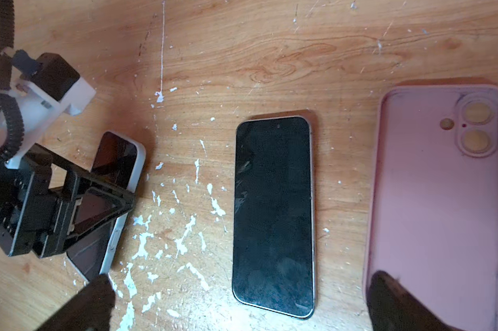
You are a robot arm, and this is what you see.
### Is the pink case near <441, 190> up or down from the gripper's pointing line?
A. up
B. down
B

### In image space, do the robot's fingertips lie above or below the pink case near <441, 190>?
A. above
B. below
B

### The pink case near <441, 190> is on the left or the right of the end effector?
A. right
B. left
A

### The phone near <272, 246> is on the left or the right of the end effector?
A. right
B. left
A

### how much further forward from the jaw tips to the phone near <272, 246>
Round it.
4 inches

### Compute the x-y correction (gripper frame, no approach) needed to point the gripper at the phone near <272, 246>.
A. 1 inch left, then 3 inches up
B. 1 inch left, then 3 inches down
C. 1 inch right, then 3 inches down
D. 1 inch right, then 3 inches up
C

